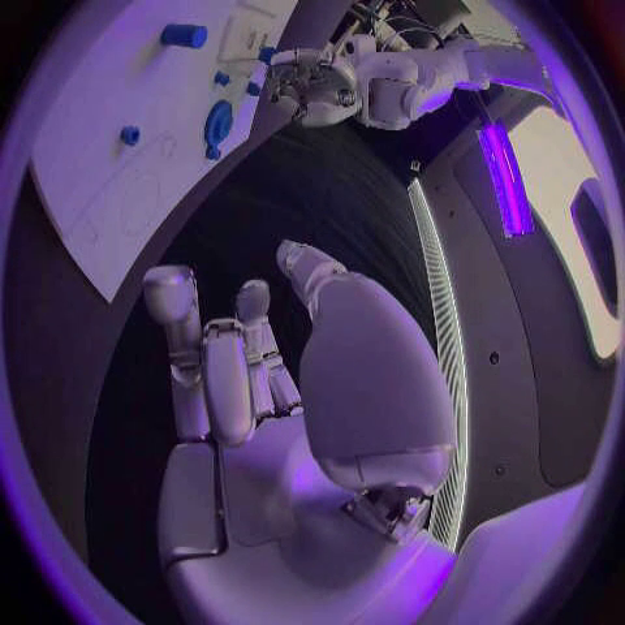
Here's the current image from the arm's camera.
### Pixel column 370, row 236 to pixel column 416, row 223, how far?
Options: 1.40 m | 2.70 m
1.40 m

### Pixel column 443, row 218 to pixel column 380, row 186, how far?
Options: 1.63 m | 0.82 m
0.82 m

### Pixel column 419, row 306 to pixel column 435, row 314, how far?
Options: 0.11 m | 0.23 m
0.23 m

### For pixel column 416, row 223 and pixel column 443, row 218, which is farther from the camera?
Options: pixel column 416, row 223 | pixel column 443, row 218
pixel column 416, row 223

